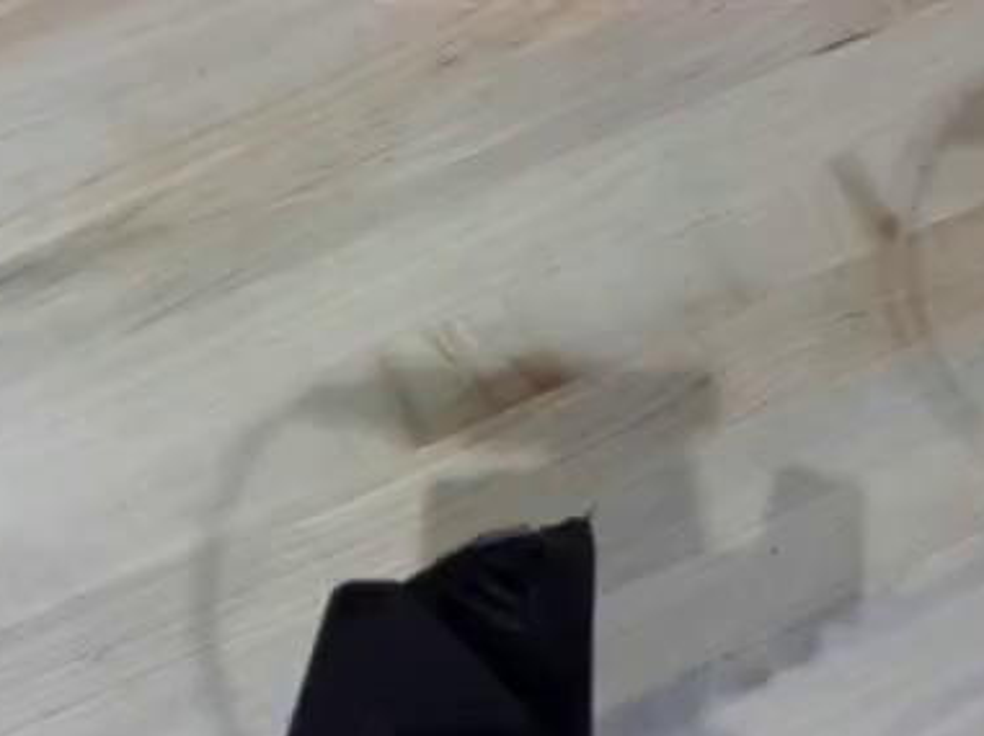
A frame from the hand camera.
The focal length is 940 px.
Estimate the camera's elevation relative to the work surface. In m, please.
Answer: 0.410 metres.
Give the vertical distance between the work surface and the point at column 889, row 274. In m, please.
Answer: 0.000 metres.
